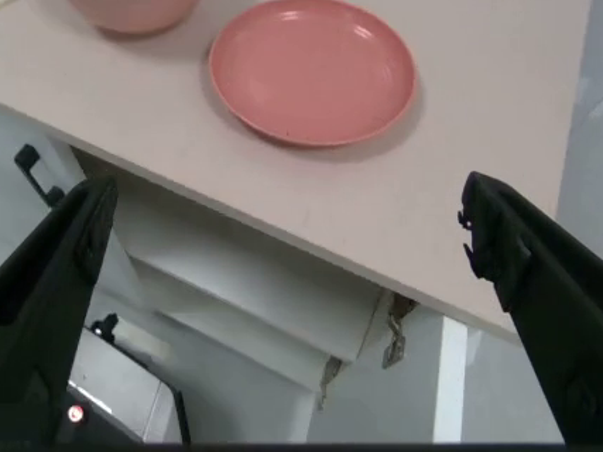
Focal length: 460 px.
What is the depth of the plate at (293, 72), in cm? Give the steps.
Physical size ≈ 16.7 cm
Endpoints: (211, 72), (414, 72)
Size in pixels = 414 - 211 = 203 px
Depth = focal length · physical size / size in pixels = 460 · 16.7 / 203 = 37.8 cm
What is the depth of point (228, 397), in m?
0.939
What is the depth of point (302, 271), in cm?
64.2
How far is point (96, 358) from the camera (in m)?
0.844
